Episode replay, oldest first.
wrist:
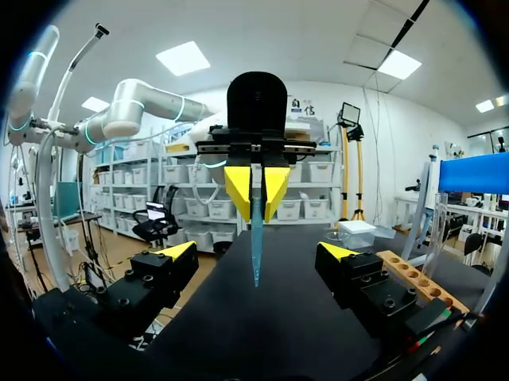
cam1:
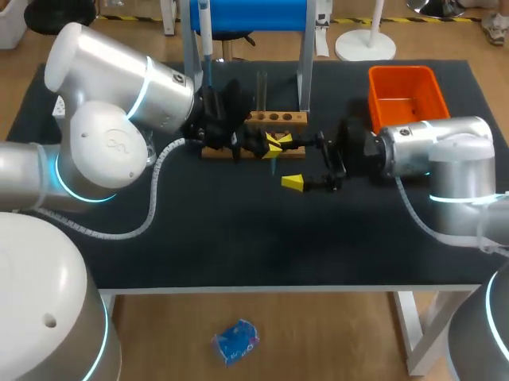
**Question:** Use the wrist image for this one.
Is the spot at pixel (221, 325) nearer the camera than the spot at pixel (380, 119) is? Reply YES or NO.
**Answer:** YES

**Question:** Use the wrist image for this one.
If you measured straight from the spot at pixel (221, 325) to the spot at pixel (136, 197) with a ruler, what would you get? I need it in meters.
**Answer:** 2.7

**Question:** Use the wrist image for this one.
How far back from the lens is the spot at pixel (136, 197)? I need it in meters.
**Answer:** 2.1

